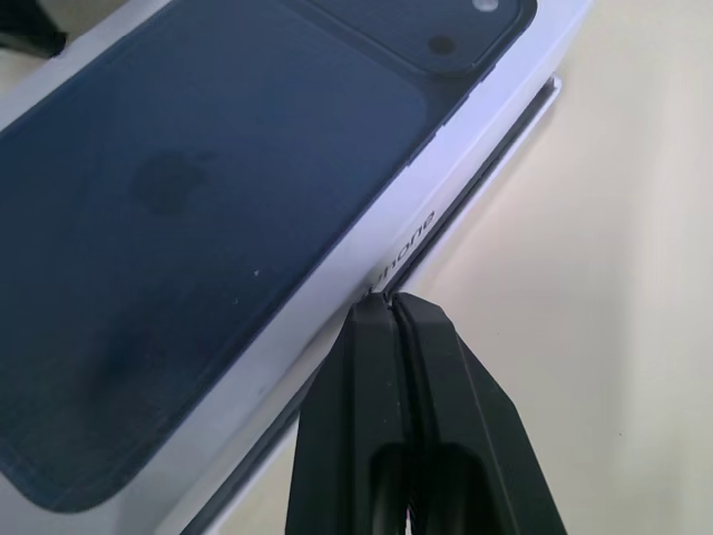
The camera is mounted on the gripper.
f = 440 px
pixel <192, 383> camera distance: 3.1 inches
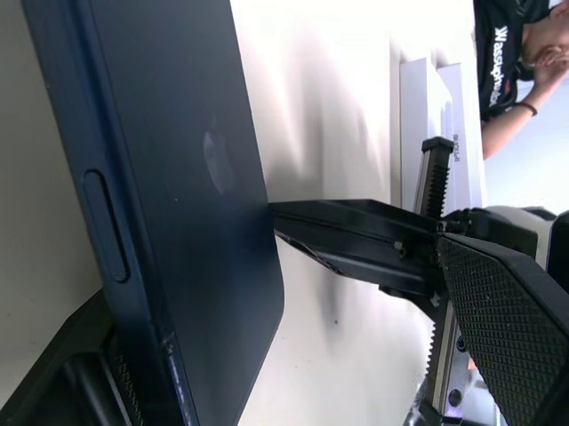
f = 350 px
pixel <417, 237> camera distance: 5.2 inches
